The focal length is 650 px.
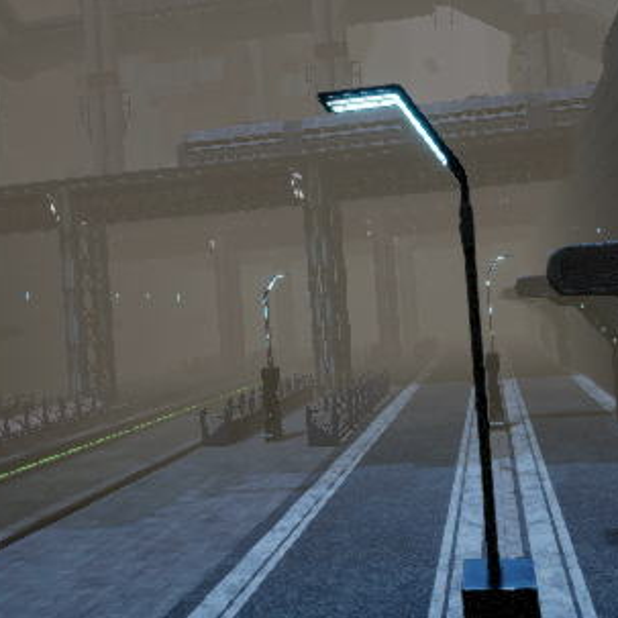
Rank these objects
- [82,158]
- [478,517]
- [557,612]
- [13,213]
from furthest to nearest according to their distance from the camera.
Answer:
[82,158] → [13,213] → [478,517] → [557,612]

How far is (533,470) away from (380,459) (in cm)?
449

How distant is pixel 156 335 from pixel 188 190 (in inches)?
1535

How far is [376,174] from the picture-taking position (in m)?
31.9

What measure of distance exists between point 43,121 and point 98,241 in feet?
146

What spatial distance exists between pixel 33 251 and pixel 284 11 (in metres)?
26.7

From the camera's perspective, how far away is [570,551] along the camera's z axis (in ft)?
34.1

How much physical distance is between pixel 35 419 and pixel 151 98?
39.9m

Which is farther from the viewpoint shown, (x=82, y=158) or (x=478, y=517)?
(x=82, y=158)

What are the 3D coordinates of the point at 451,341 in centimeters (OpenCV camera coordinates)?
(1623, 358, 7122)

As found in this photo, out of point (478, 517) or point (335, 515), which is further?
point (335, 515)

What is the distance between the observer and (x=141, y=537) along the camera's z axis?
13.9 meters

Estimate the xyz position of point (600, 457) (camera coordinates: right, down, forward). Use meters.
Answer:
(7.53, 3.82, 15.96)

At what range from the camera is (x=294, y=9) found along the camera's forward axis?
47.0 metres

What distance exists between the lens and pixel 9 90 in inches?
3035

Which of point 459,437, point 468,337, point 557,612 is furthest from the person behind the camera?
point 468,337

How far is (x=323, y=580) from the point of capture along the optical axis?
10.6 meters

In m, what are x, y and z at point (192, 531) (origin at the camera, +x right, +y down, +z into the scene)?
(-2.25, 4.52, 13.93)

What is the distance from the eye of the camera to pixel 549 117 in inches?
1144

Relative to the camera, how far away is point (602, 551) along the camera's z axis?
403 inches

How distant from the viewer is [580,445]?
17472mm

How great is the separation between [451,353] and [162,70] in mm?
35004
